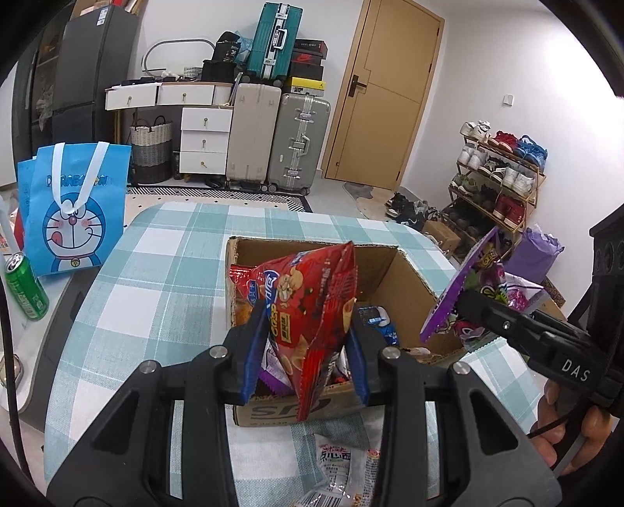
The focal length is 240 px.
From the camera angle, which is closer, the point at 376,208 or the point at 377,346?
the point at 377,346

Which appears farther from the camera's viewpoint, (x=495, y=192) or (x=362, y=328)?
(x=495, y=192)

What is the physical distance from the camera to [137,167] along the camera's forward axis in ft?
5.61

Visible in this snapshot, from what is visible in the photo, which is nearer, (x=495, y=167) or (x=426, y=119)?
(x=495, y=167)

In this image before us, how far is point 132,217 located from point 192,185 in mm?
702

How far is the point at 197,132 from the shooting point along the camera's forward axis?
5.605 ft

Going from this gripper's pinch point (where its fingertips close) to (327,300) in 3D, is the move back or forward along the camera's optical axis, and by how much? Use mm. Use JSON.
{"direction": "back", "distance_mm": 40}

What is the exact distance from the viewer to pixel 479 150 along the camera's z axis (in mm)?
1528

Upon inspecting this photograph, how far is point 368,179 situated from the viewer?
2.84 metres

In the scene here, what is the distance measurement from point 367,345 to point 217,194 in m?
2.00

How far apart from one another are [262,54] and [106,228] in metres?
1.81

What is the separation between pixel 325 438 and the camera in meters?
0.19

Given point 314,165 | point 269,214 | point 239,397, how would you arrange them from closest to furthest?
point 239,397, point 269,214, point 314,165

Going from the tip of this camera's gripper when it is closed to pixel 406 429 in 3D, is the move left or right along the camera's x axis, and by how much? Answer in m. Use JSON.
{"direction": "right", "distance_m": 0.026}

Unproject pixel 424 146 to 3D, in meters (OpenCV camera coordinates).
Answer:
(1.466, -1.193, 2.513)

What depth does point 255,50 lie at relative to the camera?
1434 millimetres

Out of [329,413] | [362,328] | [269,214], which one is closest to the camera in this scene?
[362,328]

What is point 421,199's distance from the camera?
8.474 feet

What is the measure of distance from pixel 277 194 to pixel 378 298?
6.114 feet

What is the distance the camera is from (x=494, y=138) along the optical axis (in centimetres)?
135.2

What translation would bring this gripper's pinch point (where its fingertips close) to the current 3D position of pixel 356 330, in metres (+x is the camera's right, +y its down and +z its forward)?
(0.021, 0.000, -0.039)

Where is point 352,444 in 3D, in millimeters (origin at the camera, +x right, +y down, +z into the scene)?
(56, 234, 203)

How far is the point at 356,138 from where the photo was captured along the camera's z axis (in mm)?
2496

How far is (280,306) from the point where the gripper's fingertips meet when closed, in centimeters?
2.3

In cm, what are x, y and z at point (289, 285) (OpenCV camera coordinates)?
(-0.7, 1.9, 11.2)

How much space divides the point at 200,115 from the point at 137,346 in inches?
74.97

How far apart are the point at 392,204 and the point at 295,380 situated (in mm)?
2542
